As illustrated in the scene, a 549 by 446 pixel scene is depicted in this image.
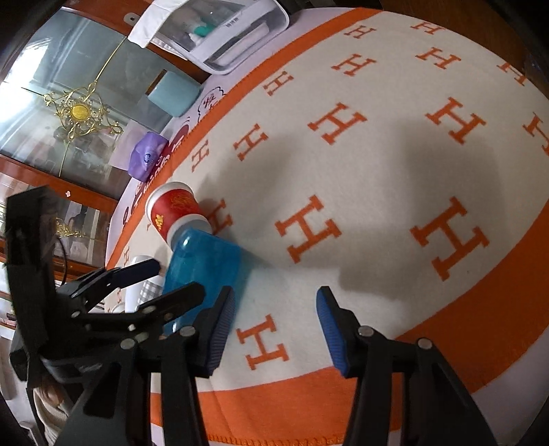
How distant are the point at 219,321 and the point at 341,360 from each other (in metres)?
0.055

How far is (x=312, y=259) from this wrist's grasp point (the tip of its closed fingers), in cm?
4.6

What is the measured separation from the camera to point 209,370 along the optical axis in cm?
6.4

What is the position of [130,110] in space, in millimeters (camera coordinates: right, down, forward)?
(-484, -421, 483)

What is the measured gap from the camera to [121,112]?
0.469m

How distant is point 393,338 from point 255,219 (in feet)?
0.524

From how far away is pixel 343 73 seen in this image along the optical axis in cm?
18.7

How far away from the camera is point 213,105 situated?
14.10 inches

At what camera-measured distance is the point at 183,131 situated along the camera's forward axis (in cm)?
41.7

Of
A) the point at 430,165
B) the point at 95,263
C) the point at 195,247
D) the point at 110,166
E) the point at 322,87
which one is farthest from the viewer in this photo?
the point at 95,263

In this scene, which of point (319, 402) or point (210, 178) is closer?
point (319, 402)

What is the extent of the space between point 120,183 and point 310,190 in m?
0.856

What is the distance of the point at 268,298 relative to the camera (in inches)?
6.85

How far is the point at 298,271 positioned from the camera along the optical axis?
0.165m

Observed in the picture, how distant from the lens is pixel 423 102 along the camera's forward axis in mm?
127

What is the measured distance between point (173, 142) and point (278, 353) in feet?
1.639

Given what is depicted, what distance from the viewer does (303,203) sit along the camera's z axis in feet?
0.584

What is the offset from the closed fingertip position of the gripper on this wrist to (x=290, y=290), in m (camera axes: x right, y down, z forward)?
(0.011, 0.007, 0.035)

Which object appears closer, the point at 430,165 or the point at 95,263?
the point at 430,165

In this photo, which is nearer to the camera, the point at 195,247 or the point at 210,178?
the point at 195,247

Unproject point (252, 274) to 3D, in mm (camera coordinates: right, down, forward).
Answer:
(-21, 36, 191)

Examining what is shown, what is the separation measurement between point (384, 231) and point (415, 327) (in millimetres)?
70

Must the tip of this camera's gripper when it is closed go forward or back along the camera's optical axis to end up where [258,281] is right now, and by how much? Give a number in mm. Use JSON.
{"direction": "forward", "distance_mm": 56}

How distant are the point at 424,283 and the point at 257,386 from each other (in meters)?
0.162

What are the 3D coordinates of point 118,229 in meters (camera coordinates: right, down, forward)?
(-0.548, -0.024, 0.584)

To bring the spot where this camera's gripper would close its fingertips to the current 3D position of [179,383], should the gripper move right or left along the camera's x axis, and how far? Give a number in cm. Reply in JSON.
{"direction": "left", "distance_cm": 3.1}

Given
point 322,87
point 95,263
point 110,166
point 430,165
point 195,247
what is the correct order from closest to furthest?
point 430,165 < point 195,247 < point 322,87 < point 110,166 < point 95,263
